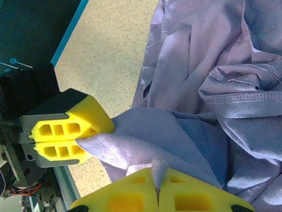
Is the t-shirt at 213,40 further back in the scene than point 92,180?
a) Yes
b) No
b) No
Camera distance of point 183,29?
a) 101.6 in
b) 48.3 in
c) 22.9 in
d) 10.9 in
d) 10.9 in
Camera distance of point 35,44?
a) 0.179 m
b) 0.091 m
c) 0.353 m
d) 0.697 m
d) 0.697 m
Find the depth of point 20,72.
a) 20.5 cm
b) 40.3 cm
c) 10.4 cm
a) 20.5 cm
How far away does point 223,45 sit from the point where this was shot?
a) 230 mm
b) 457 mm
a) 230 mm
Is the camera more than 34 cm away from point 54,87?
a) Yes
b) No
b) No
